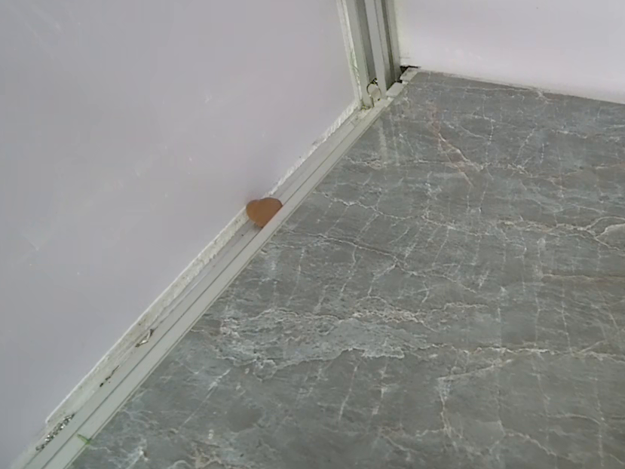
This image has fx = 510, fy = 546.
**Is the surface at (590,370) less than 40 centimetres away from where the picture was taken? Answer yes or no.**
yes

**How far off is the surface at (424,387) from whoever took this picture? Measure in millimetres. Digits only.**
225

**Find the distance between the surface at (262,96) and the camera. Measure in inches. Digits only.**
15.9

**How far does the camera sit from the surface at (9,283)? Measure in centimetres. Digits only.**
29.6

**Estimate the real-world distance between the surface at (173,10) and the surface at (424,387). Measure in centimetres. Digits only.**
24.6

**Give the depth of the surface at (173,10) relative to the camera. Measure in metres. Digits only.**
0.336

